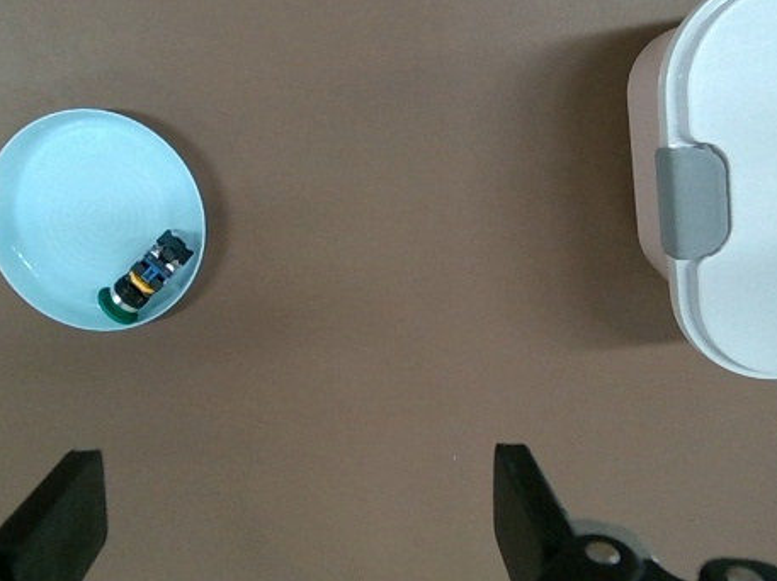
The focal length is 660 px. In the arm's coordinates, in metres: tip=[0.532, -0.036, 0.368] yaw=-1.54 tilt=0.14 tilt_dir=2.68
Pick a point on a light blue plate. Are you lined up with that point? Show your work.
Light blue plate: at (85, 186)
Where the gripper would land: (363, 187)
Error right in the image ≈ -0.229 m
Error up in the image ≈ 0.004 m
Image right, in the arm's axes = (cos(yaw), sin(yaw)) = (cos(-1.54), sin(-1.54)) = (0.031, -1.000)
Image up, in the arm's axes = (-sin(yaw), cos(yaw)) = (1.000, 0.031)
Move = error right * image right + error up * image up = -0.229 * (0.031, -1.000) + 0.004 * (1.000, 0.031) = (-0.003, 0.229) m
Target = tip + move = (0.532, -0.036) + (-0.003, 0.229) = (0.529, 0.193) m
Distance to move = sqrt((-0.003)^2 + 0.229^2) = 0.229 m
Lined up (within 0.02 m)? 0.229 >= 0.02, so no
